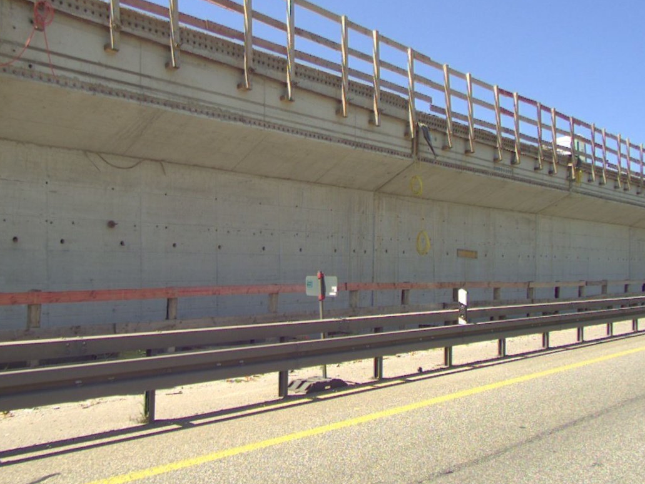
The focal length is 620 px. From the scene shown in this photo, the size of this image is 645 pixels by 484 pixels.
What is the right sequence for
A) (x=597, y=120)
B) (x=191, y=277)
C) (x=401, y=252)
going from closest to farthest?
1. (x=191, y=277)
2. (x=401, y=252)
3. (x=597, y=120)

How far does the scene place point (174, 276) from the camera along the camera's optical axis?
1098 cm

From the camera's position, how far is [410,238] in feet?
55.5

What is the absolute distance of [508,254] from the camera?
21.2 metres

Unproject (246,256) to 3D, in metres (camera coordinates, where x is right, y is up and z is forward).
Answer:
(-1.53, -0.27, 12.38)

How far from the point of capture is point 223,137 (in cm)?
1105

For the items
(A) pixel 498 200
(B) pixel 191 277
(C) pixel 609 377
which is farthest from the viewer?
(A) pixel 498 200

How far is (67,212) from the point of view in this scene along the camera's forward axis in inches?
371

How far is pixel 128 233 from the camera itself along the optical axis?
33.7 feet

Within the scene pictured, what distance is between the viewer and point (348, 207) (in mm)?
14948

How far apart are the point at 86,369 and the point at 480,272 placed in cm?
1425

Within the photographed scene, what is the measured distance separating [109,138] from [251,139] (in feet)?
9.05

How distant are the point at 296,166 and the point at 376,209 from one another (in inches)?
131

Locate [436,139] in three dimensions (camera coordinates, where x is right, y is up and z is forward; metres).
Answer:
(2.69, 2.38, 15.93)

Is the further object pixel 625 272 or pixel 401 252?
pixel 625 272

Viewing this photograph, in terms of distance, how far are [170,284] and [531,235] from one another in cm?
1517

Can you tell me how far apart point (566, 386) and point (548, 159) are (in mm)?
13366

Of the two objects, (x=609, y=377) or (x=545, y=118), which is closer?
(x=609, y=377)

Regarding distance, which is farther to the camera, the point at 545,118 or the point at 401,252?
the point at 545,118

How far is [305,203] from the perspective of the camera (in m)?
13.8

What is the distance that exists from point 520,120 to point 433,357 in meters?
10.0

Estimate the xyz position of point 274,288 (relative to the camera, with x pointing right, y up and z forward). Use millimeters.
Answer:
(-844, -764, 10719)

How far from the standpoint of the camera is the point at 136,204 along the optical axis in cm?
1042
